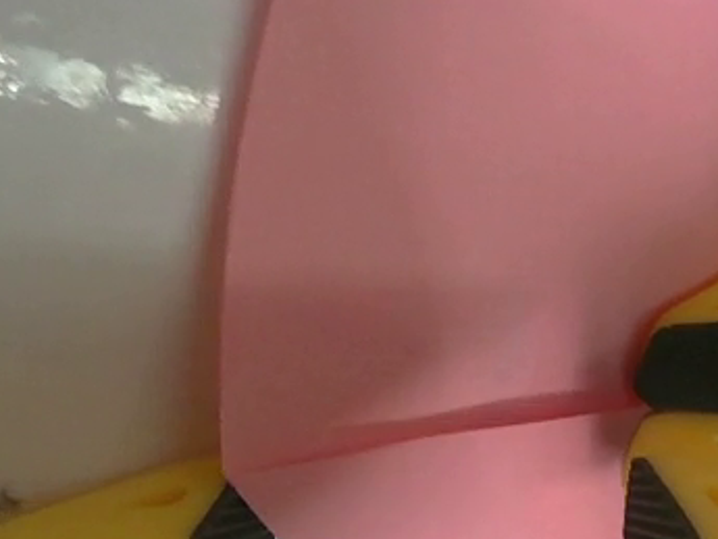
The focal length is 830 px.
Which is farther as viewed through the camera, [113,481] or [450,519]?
[450,519]

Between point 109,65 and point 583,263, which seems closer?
point 109,65

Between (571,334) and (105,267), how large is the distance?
0.225 ft

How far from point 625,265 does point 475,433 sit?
3.5 centimetres

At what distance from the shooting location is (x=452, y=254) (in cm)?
10.3

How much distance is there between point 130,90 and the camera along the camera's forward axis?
7.8 cm

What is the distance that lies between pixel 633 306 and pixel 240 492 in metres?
0.070

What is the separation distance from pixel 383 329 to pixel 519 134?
0.030 m

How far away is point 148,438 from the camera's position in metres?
0.090

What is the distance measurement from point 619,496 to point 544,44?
79 mm

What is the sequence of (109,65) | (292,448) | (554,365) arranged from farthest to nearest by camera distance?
(554,365) > (292,448) > (109,65)

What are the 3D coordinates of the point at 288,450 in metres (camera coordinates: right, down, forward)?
(-0.008, 0.021, 0.098)

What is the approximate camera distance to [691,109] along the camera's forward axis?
0.399ft

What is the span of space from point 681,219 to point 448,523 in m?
0.060

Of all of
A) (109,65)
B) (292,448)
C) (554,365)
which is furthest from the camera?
(554,365)

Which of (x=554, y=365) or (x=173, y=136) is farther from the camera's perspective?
(x=554, y=365)

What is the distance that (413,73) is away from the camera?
0.092 metres

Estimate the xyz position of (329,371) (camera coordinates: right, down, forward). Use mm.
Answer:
(-3, 12, 98)

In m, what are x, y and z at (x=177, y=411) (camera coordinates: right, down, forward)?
(-0.019, 0.015, 0.091)

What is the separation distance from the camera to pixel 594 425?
12.9 centimetres

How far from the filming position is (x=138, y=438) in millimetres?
90

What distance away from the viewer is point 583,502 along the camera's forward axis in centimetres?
13.2

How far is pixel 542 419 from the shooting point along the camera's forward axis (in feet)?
0.400
